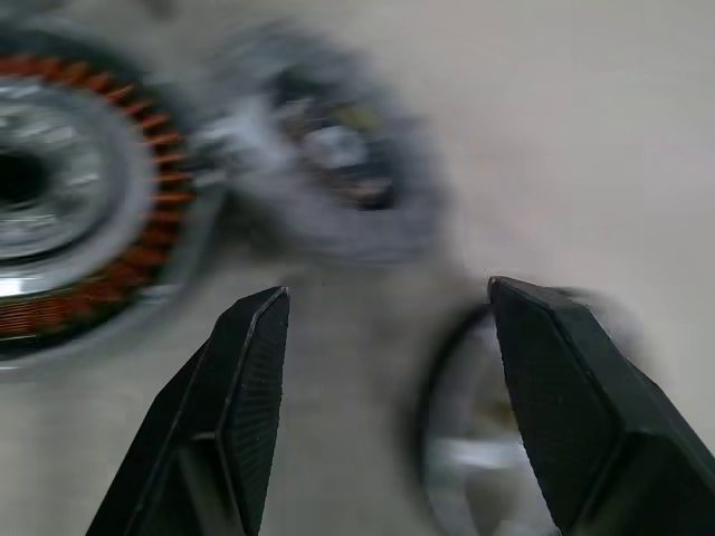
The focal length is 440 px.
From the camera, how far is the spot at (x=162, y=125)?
107 millimetres
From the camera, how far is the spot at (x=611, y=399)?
60 millimetres
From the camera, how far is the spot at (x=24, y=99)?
98 millimetres
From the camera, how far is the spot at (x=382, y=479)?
112 millimetres
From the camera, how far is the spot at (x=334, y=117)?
130 millimetres
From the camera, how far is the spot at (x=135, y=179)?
101 millimetres
